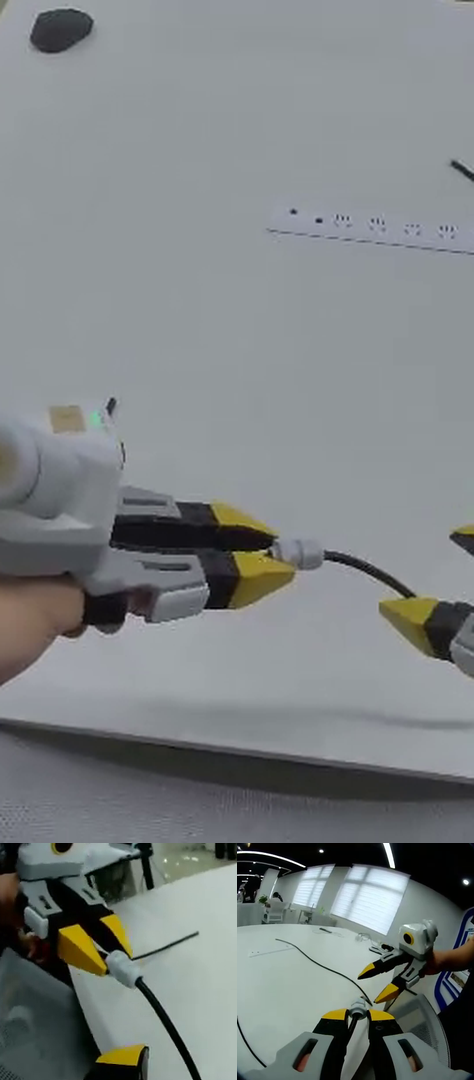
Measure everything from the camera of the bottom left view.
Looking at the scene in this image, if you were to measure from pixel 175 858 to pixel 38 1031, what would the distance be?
4.175 meters

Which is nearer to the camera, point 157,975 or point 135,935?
point 157,975

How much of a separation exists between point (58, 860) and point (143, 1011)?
25.2cm

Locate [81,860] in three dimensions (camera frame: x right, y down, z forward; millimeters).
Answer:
(-52, -113, 211)

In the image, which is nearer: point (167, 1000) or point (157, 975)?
point (167, 1000)

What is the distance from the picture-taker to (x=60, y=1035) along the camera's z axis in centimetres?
30.3

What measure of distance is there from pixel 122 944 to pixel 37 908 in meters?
0.086

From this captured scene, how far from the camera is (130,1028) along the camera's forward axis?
30.5 centimetres

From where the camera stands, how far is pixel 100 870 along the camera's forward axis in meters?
0.577

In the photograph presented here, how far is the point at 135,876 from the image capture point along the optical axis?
2276mm

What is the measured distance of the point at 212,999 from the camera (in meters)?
0.292

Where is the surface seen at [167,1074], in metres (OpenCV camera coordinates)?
(0.053, 0.153, 0.232)

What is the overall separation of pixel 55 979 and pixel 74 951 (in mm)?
264

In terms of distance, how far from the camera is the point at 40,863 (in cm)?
17.9

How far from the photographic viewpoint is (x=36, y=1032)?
0.272 meters

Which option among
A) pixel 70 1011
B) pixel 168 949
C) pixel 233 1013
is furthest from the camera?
pixel 168 949

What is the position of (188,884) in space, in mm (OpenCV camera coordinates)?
(235, -275, 637)

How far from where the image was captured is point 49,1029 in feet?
0.972

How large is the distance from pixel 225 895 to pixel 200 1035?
1.529 ft

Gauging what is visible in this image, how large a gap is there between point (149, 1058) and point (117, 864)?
54.8cm

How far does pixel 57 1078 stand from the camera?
0.234 metres

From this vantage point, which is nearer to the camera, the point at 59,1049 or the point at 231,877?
the point at 59,1049

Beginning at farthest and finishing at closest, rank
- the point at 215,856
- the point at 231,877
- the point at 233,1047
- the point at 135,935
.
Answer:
the point at 215,856 > the point at 231,877 > the point at 135,935 > the point at 233,1047
